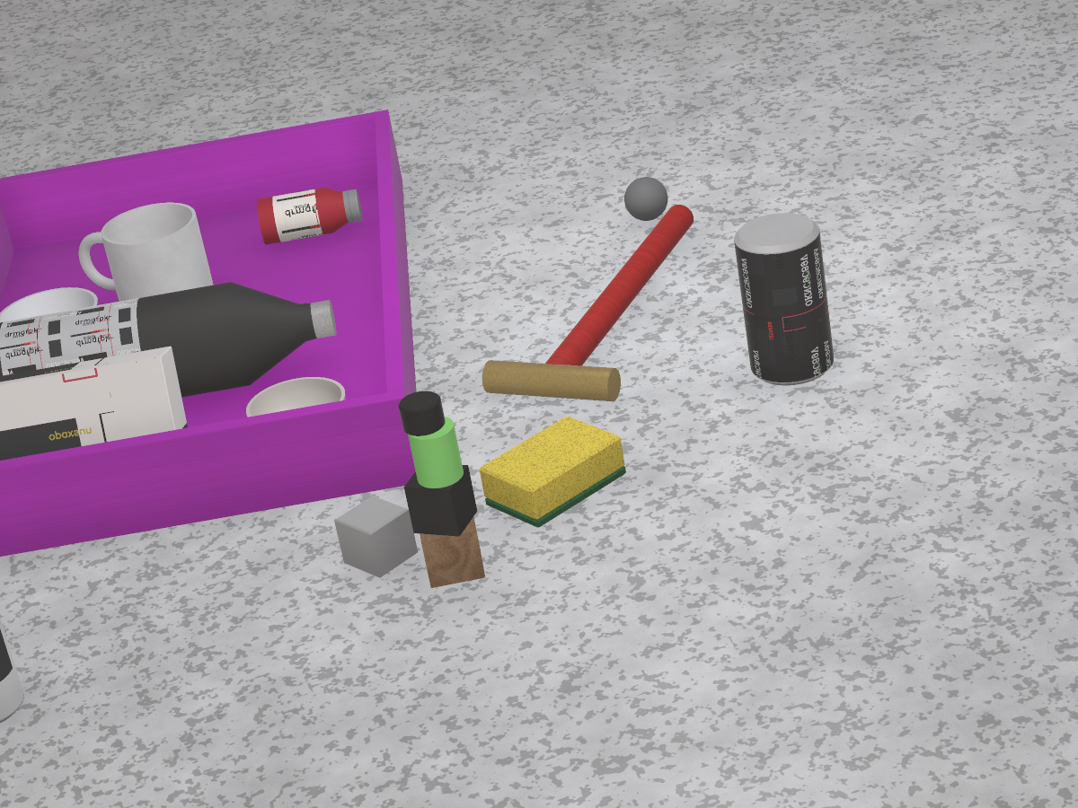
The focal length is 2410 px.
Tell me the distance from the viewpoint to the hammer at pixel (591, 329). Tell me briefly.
6.5 ft.
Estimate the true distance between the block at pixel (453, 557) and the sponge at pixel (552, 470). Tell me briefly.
It comes to 0.4 ft.
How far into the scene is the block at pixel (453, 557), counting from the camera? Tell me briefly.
It's roughly 5.6 ft from the lens.
